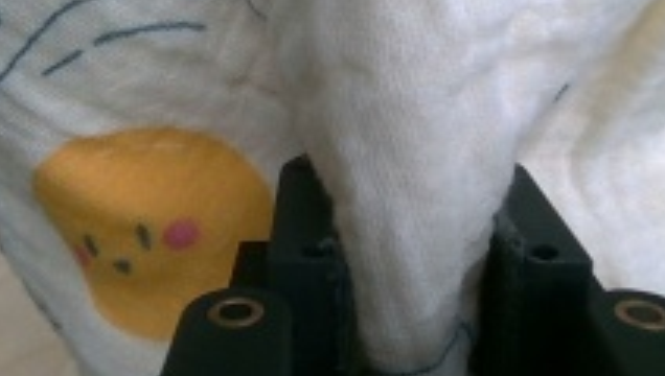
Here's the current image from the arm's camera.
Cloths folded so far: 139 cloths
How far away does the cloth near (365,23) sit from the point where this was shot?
7.9cm
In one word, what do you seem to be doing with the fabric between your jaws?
Gripping
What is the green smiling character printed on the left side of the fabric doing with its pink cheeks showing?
The character is yellow-orange, not green.
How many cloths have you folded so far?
139 cloths
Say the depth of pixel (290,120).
10.0cm
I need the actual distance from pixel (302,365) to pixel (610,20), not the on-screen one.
6.2cm
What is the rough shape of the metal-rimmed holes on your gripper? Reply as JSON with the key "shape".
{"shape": "round"}
